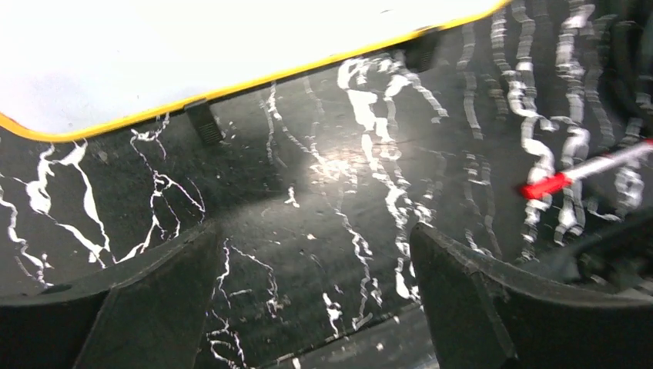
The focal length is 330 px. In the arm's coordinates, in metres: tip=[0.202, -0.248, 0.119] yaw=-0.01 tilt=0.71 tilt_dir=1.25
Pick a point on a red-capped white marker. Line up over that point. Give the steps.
Red-capped white marker: at (599, 164)
Where the gripper would land: (282, 184)
Offset right in the picture ≈ 0.293 m
Offset up in the picture ≈ 0.007 m
Picture right, in the arm's axes = (cos(yaw), sin(yaw)) = (cos(-0.01), sin(-0.01)) = (1.000, -0.010)
Picture up, in the arm's axes = (-sin(yaw), cos(yaw)) = (0.010, 1.000)
Move = offset right × picture right + offset up × picture up = 0.293 × (1.000, -0.010) + 0.007 × (0.010, 1.000) = (0.293, 0.004) m
Target = tip + move = (0.202, -0.248) + (0.293, 0.004) = (0.495, -0.244) m
Length of the move = √(0.293² + 0.004²) = 0.293 m
Lined up before moving (within 0.02 m)? 0.293 ≥ 0.02, so no
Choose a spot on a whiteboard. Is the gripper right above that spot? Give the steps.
Whiteboard: at (105, 59)
Where the gripper would land: (282, 184)
Offset right in the picture ≈ -0.088 m
Offset up in the picture ≈ 0.073 m
Picture right, in the arm's axes = (cos(yaw), sin(yaw)) = (cos(-0.01), sin(-0.01)) = (1.000, -0.010)
Picture up, in the arm's axes = (-sin(yaw), cos(yaw)) = (0.010, 1.000)
Move = offset right × picture right + offset up × picture up = -0.088 × (1.000, -0.010) + 0.073 × (0.010, 1.000) = (-0.087, 0.074) m
Target = tip + move = (0.202, -0.248) + (-0.087, 0.074) = (0.115, -0.174) m
Length of the move = √((-0.087)² + 0.074²) = 0.114 m
Lined up (within 0.02 m)? 0.114 ≥ 0.02, so no
